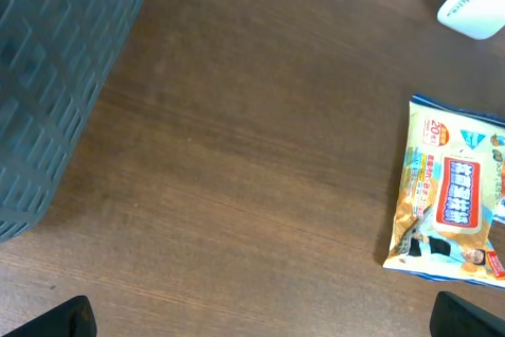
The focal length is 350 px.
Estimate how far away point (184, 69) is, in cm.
39.6
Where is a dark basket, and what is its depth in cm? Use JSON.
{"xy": [21, 53], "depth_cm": 18.6}
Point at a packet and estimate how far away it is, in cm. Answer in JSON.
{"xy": [442, 250], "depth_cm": 38.1}
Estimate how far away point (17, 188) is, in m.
0.24
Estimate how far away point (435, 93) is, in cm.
46.3
